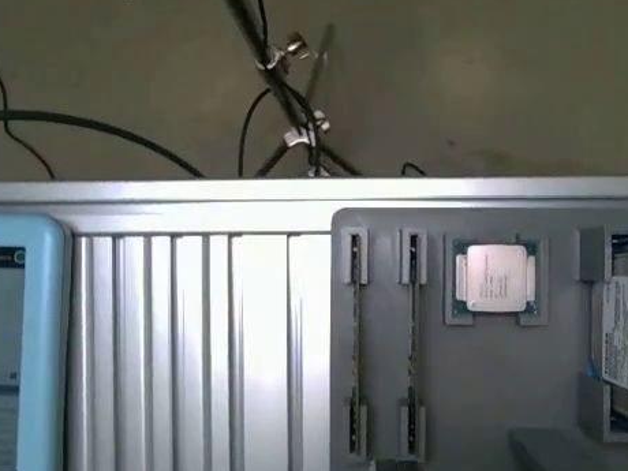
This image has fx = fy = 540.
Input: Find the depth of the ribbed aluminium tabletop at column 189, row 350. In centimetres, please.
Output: The camera is 36.7 cm from the ribbed aluminium tabletop at column 189, row 350.
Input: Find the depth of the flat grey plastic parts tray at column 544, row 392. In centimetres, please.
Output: The camera is 33.1 cm from the flat grey plastic parts tray at column 544, row 392.
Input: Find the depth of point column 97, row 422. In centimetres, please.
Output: The camera is 36.8 cm from point column 97, row 422.
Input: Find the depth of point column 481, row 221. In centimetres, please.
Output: The camera is 34.3 cm from point column 481, row 221.
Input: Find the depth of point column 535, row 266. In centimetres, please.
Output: The camera is 32.8 cm from point column 535, row 266.
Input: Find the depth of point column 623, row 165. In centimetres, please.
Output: The camera is 117.4 cm from point column 623, row 165.
